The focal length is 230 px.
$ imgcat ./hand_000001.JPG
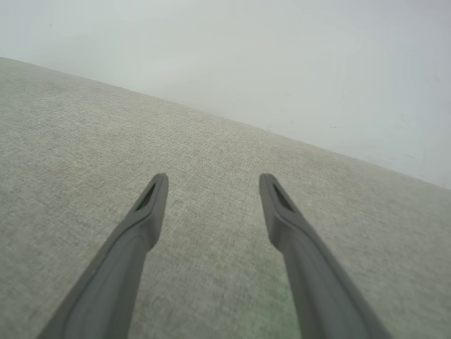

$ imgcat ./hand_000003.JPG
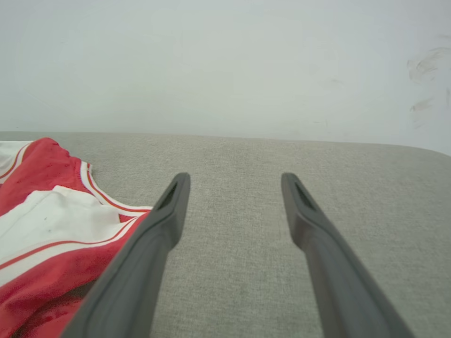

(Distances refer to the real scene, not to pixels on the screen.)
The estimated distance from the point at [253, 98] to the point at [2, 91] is 72.6 cm.
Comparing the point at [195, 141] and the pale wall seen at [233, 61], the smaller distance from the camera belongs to the point at [195, 141].
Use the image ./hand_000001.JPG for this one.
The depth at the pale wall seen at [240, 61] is 43.4 cm.
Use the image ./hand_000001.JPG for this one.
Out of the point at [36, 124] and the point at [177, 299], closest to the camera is the point at [177, 299].
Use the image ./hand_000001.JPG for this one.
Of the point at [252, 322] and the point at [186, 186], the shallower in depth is the point at [252, 322].
